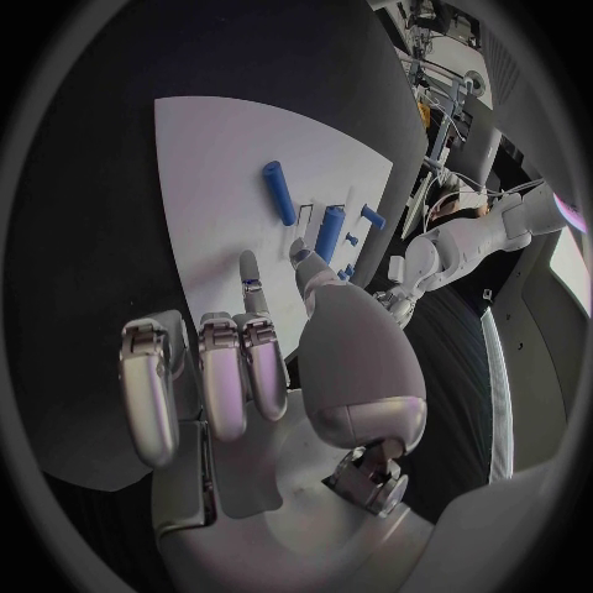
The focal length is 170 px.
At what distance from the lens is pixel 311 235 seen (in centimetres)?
19.3

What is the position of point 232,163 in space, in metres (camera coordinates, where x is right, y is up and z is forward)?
(-0.041, 0.074, 0.098)

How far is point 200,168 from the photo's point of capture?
3.33 inches

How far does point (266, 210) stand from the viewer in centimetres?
14.1

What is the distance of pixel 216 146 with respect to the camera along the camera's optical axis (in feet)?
0.275

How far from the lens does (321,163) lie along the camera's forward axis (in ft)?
0.501

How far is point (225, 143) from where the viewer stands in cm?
8.6

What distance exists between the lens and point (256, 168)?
4.41 inches

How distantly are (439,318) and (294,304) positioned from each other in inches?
75.32

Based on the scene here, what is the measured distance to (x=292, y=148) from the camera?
0.122 meters

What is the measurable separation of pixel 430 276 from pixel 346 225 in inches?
9.69

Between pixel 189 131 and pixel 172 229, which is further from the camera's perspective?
pixel 172 229

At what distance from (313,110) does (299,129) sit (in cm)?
2.2

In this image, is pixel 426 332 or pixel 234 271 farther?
pixel 426 332

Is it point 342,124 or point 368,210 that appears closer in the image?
point 342,124

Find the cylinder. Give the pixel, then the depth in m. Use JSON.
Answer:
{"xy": [279, 193], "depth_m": 0.126}

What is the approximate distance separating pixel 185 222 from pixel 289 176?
0.310 ft

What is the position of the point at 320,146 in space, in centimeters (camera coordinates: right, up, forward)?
(2.8, 11.9, 13.9)
